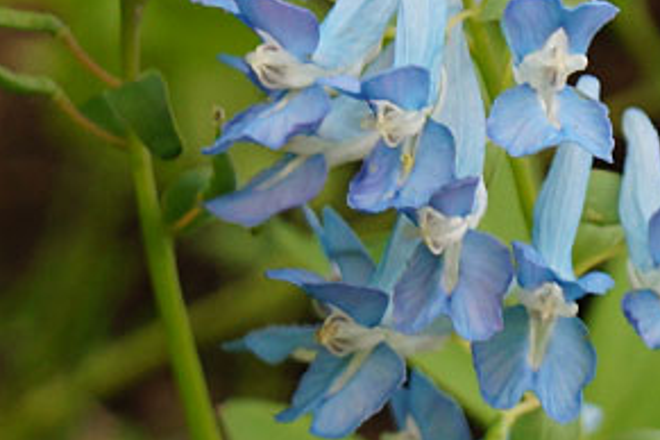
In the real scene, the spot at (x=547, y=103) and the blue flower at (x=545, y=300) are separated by 1.4 cm, point to point.
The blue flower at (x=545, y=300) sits 15.8 cm from the camera.
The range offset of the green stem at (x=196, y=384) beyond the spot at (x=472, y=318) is 2.6 cm.
